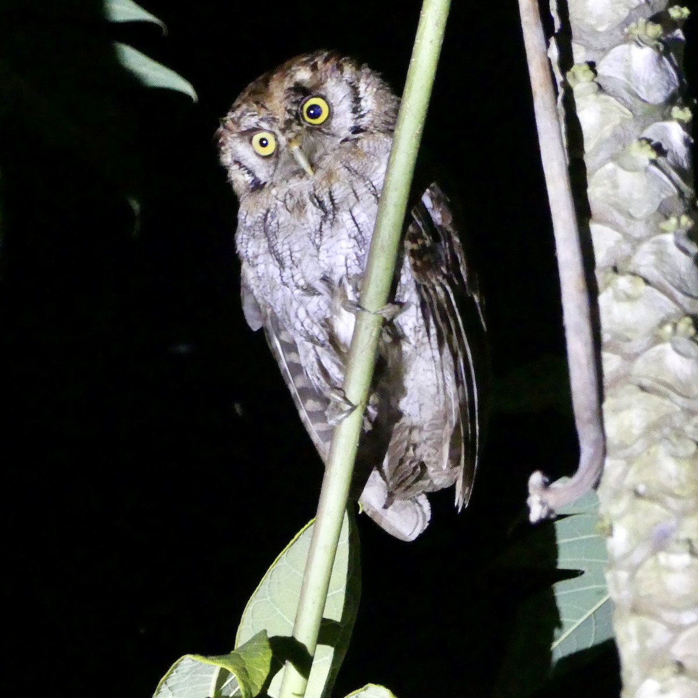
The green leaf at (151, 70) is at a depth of 58.2 cm.
